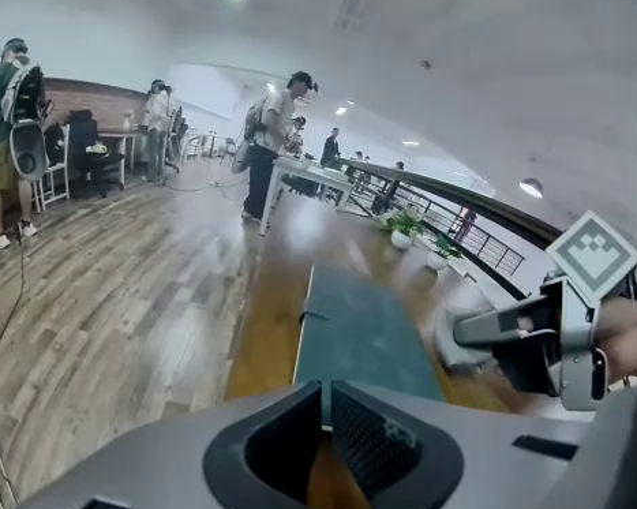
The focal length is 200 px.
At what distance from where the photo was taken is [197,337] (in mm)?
871

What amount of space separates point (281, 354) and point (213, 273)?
4.493 ft

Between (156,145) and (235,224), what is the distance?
1.94m

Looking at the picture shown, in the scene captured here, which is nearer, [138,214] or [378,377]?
[378,377]

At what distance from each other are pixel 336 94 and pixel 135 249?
3.89 metres

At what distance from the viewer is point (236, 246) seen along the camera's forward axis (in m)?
1.76

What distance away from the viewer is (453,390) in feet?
0.54

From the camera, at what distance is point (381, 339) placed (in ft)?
0.62

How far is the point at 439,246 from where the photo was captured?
0.49m

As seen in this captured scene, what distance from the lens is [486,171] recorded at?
12.356 feet

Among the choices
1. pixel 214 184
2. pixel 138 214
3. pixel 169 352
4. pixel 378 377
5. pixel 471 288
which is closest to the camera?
pixel 378 377

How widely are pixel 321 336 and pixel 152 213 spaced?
239.0cm

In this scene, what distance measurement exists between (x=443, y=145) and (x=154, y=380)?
521.9 cm

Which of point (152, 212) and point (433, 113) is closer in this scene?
point (152, 212)

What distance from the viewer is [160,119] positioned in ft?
7.36

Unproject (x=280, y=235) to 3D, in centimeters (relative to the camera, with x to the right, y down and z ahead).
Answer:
(-7.0, -3.6, 37.7)

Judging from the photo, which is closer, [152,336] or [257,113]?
[152,336]

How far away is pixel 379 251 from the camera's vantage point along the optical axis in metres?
0.48

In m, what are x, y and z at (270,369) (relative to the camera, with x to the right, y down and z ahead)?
(-0.037, 0.085, 0.138)

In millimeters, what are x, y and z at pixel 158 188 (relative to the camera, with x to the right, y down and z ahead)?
(-2168, -949, 2414)

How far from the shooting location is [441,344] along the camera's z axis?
0.20 meters

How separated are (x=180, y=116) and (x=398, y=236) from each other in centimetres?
359.5

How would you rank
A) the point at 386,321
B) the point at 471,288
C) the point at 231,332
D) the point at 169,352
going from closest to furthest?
the point at 386,321
the point at 471,288
the point at 169,352
the point at 231,332
